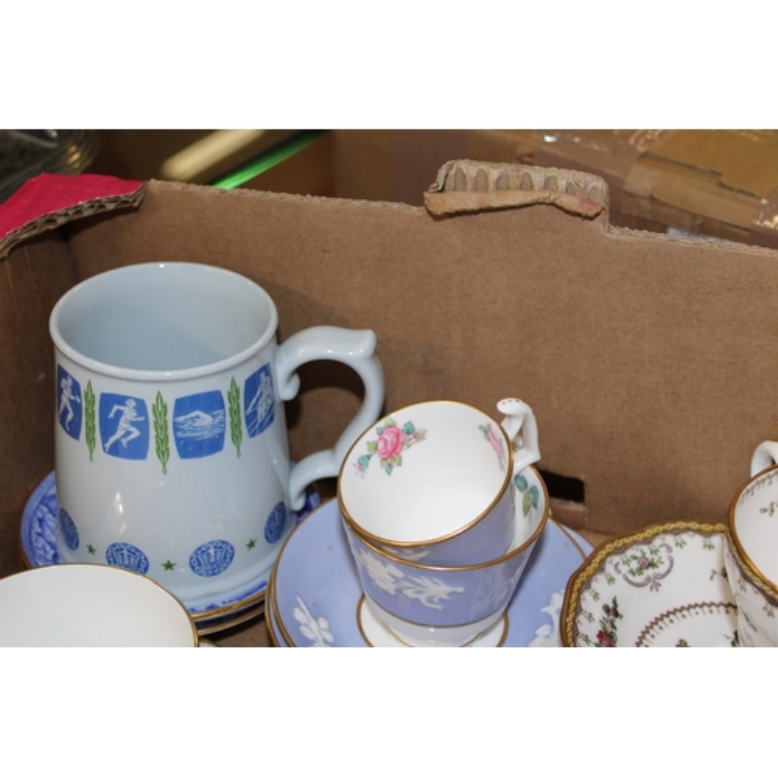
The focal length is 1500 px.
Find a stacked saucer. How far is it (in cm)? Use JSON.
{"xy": [199, 610], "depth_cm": 63.2}
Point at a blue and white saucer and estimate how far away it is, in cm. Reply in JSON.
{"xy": [343, 615], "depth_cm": 64.3}
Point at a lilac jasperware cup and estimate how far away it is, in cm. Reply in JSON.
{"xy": [450, 587], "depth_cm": 58.2}
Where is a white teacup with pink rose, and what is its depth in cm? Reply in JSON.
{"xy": [439, 481], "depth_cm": 64.2}
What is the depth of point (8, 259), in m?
0.632
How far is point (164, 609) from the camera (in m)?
0.590
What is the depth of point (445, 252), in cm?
62.9
